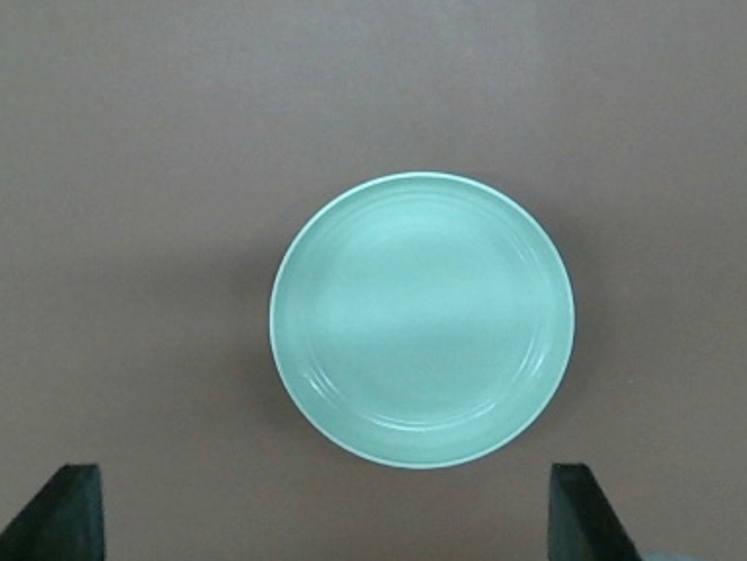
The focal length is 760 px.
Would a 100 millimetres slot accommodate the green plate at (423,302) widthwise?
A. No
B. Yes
A
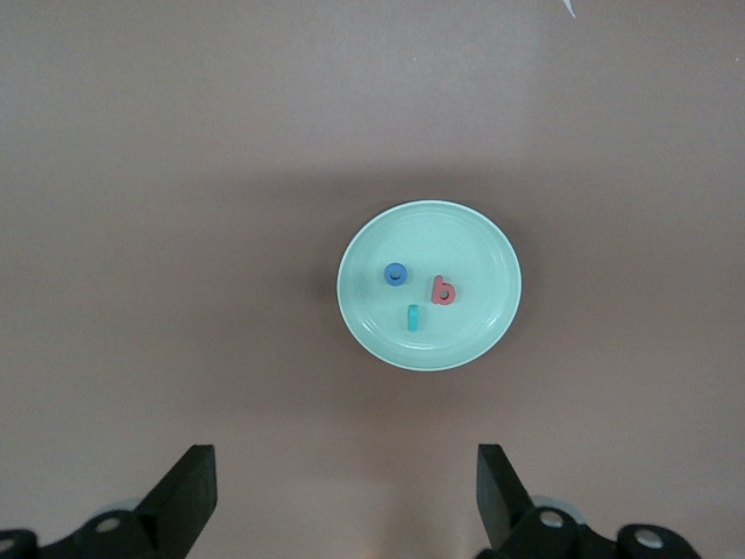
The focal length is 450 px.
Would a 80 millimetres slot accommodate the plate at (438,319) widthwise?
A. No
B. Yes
A
